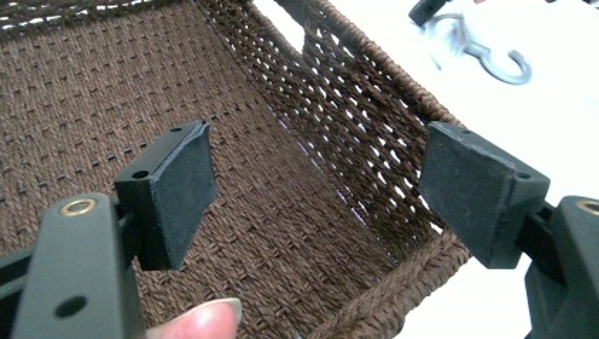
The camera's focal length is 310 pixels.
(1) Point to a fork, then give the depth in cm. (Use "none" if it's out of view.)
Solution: none
